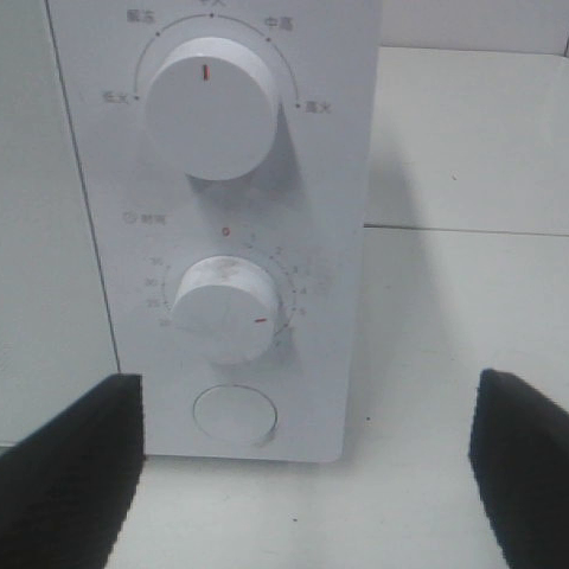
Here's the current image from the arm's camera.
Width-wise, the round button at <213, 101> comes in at 3.6 cm.
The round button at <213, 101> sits 16.2 cm from the camera.
